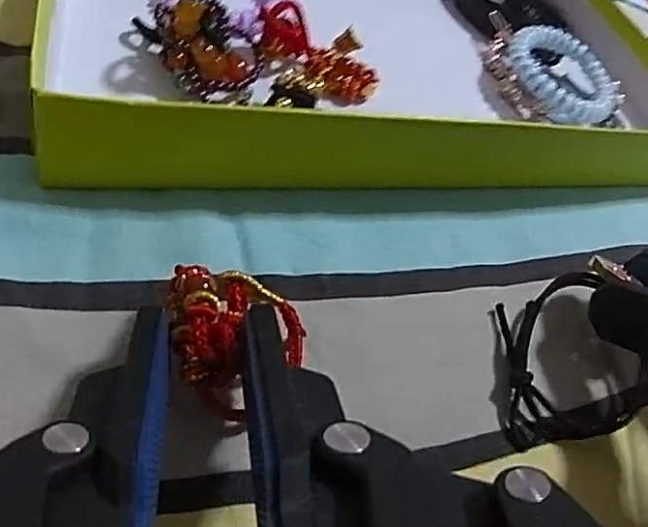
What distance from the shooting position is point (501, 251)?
18.7 cm

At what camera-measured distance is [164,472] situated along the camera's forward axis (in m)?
0.121

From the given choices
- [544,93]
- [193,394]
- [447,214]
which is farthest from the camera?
[544,93]

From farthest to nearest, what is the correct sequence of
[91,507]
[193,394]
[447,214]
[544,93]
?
1. [544,93]
2. [447,214]
3. [193,394]
4. [91,507]

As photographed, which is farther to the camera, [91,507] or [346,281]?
[346,281]

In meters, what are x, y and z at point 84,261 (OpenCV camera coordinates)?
(-0.060, 0.000, 0.142)

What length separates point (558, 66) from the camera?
0.266m

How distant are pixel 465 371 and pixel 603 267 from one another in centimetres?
5.6

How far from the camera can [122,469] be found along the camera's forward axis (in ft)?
0.244

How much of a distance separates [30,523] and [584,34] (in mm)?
339

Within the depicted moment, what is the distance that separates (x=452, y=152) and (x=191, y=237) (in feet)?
0.270

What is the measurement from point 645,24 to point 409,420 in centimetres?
35.5

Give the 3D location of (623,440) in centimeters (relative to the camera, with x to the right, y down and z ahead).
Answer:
(9.2, 5.6, 15.9)

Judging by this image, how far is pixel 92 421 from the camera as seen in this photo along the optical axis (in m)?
0.084

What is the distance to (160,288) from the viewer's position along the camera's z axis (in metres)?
0.145

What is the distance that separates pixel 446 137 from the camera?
170 millimetres

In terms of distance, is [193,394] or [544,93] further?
[544,93]

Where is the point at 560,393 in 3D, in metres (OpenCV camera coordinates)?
(0.070, 0.039, 0.163)

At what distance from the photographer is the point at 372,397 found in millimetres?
146

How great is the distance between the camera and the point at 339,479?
8.0 centimetres

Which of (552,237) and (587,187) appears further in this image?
(587,187)

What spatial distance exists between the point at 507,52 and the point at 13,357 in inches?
8.43

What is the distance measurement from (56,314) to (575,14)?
31.2 centimetres
